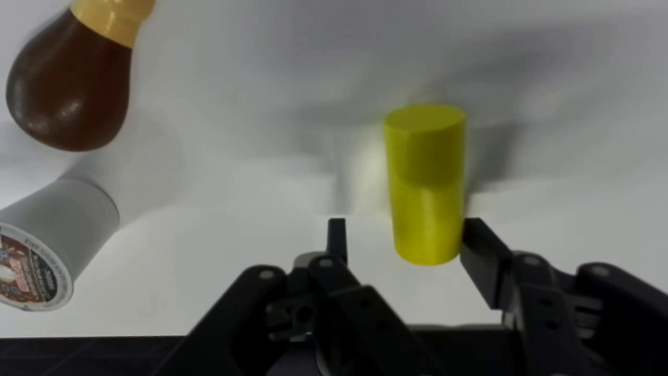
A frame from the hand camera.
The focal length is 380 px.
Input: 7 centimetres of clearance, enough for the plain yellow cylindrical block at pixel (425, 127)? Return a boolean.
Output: True
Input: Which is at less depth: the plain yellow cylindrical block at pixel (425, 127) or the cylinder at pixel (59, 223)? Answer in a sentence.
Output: The plain yellow cylindrical block is the nearer one.
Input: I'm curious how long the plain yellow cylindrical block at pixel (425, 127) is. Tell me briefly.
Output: Probably 6 centimetres.
